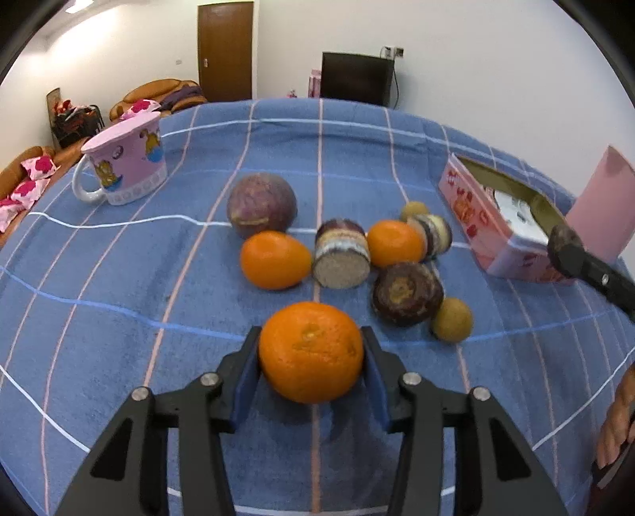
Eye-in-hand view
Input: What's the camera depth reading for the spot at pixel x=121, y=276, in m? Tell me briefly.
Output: Relative to the camera, the spot at pixel x=121, y=276 sits at a depth of 0.138 meters.
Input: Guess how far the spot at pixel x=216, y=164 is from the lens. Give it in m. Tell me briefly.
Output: In this image, the depth of the spot at pixel x=216, y=164 is roughly 0.249 meters.
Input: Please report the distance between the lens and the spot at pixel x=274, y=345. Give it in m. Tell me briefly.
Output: Along the camera's viewing axis, the spot at pixel x=274, y=345 is 0.092 meters out.
